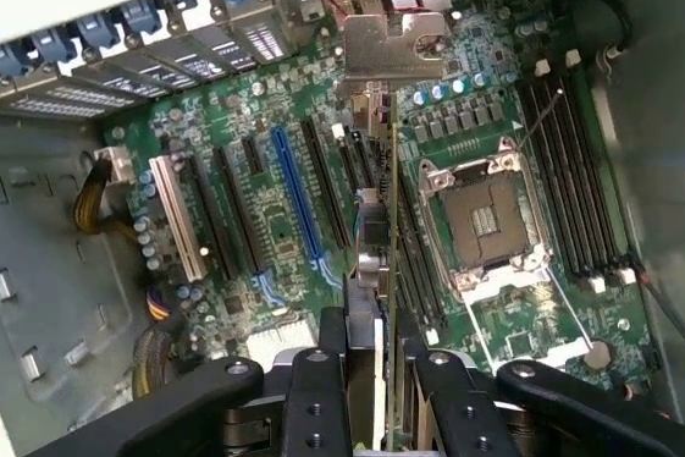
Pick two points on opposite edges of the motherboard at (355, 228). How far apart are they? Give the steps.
Actual span ~ 31.9 cm
Endpoints: (150, 282), (607, 162)
Span in pixels = sqrt((607 - 150)**2 + (282 - 162)**2) = 472 px
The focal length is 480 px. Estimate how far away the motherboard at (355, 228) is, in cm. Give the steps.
Distance = focal length * actual span / span in pixels = 480 * 31.9 / 472 = 32.4 cm
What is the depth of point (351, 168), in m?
0.318
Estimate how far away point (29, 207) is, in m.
0.245
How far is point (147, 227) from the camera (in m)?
0.327
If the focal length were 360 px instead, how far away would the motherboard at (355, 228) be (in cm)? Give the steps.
Distance = focal length * actual span / span in pixels = 360 * 31.9 / 472 = 24.3 cm
